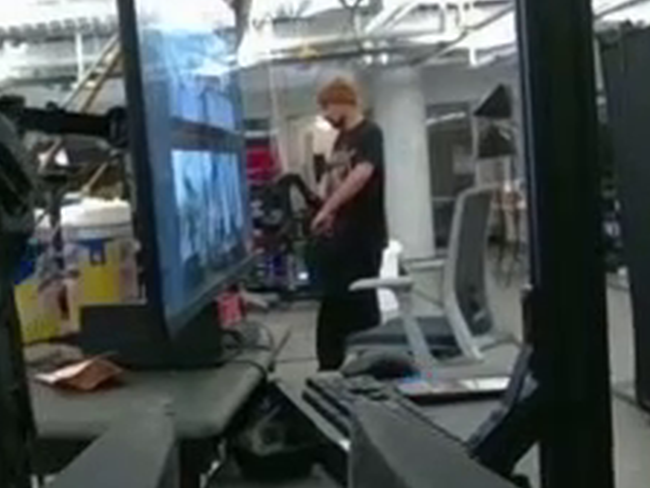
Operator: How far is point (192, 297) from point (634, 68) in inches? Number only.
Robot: 134.0
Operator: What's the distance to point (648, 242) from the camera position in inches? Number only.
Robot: 158.5
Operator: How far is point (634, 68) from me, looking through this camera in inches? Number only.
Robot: 158.3
